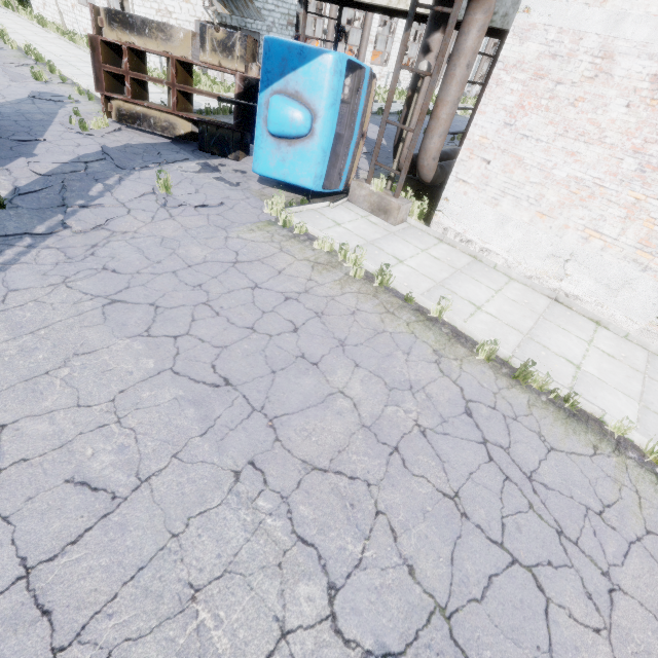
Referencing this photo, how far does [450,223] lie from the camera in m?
8.73

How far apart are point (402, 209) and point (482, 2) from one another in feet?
13.9

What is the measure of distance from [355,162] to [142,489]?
9.76 meters

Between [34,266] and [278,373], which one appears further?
[34,266]

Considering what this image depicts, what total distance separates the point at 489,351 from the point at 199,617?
5121 mm

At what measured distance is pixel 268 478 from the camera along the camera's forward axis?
357 cm

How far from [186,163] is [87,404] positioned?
821cm

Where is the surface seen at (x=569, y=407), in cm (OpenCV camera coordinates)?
(378, 124, 518)

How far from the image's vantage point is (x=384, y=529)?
3.41 m

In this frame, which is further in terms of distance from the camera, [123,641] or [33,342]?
[33,342]

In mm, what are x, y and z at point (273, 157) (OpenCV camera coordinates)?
(-1351, -4203, 8078)

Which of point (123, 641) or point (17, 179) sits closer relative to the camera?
point (123, 641)

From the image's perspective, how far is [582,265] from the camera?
7.15 m

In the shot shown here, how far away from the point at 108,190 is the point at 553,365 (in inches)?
394

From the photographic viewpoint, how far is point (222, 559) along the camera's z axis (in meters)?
2.98

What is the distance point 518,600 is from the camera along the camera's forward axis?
317cm

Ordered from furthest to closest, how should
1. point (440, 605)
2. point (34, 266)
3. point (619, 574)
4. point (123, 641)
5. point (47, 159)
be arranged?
point (47, 159) > point (34, 266) > point (619, 574) > point (440, 605) > point (123, 641)

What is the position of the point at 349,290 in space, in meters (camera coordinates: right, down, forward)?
(0.39, -0.75, 6.42)

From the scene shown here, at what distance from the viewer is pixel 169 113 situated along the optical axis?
399 inches

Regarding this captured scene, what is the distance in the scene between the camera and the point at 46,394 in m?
3.81

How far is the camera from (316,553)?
10.3 feet

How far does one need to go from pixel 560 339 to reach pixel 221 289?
21.6ft

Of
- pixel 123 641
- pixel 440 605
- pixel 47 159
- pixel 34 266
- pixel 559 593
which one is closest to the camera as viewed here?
pixel 123 641
